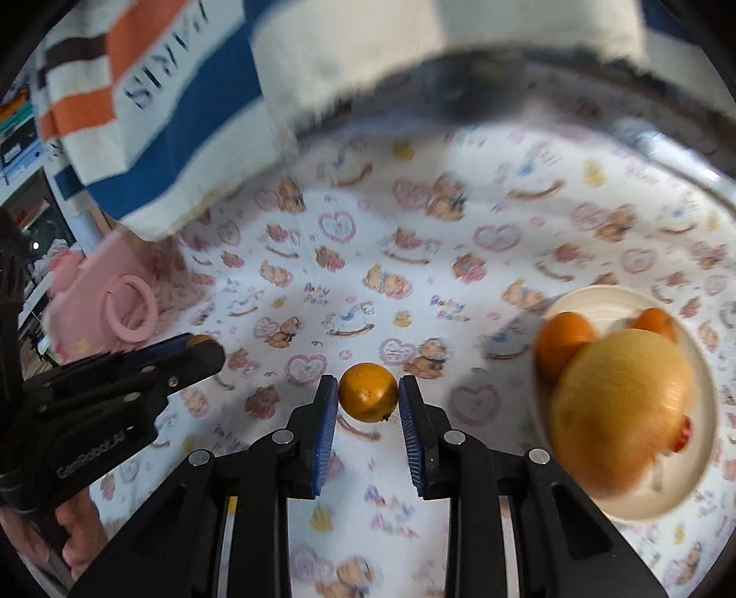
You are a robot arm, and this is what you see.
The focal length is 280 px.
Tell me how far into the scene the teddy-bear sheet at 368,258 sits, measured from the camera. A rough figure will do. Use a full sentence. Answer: From the viewpoint of this photo, the teddy-bear sheet at 368,258 is 25 cm away.
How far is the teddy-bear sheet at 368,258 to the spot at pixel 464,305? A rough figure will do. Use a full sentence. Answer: A straight line from the teddy-bear sheet at 368,258 to the spot at pixel 464,305 would be 10 cm long.
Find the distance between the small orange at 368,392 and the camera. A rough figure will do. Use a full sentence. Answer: Looking through the camera, the small orange at 368,392 is about 12 cm away.
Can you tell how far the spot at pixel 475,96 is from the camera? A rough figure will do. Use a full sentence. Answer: The depth at the spot at pixel 475,96 is 15 cm.
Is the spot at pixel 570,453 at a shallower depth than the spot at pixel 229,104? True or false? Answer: True.
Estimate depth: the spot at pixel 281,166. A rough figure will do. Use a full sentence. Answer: The camera is separated from the spot at pixel 281,166 by 21 cm.
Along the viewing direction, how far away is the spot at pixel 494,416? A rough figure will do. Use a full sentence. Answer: The photo places the spot at pixel 494,416 at a depth of 16 cm.
